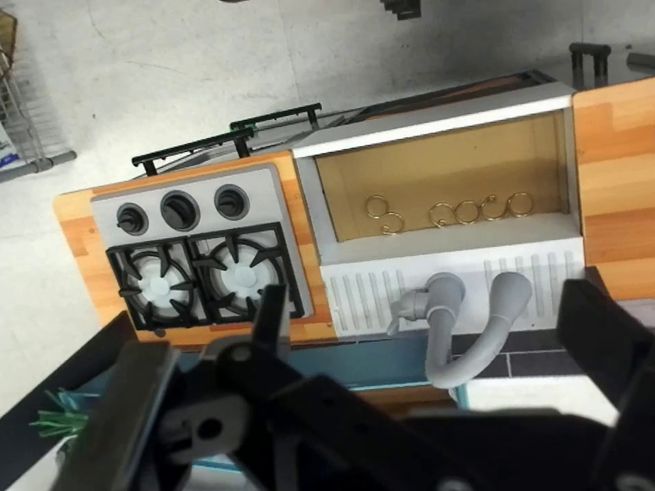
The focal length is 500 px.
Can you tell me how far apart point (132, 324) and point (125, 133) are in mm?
747

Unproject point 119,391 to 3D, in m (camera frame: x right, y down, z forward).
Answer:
(-0.039, 0.028, 0.096)

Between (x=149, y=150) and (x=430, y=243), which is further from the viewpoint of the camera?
(x=149, y=150)

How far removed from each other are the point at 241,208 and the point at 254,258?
0.071m

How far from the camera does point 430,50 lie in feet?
3.573

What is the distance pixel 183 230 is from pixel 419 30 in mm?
707

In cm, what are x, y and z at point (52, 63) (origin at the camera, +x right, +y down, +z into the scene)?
(-73.1, -48.5, 135.9)

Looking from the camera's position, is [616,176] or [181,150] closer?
[616,176]

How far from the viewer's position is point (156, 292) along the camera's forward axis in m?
0.744

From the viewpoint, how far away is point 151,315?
2.518 ft

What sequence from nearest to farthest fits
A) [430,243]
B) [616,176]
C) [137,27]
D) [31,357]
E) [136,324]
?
[616,176] < [430,243] < [136,324] < [137,27] < [31,357]

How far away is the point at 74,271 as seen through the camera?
1.615 m

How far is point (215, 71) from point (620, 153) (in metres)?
0.986

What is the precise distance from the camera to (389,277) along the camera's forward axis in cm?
66.1

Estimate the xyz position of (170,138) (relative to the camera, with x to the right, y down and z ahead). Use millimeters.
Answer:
(-419, -285, 1351)

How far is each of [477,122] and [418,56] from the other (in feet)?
1.835

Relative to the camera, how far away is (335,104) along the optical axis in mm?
1195

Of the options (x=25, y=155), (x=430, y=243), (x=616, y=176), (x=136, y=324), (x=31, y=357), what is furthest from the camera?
(x=31, y=357)

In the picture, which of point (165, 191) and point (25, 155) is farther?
point (25, 155)

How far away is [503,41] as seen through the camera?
41.07 inches

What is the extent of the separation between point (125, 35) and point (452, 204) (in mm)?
1004

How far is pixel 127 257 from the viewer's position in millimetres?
738

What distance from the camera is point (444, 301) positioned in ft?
1.992
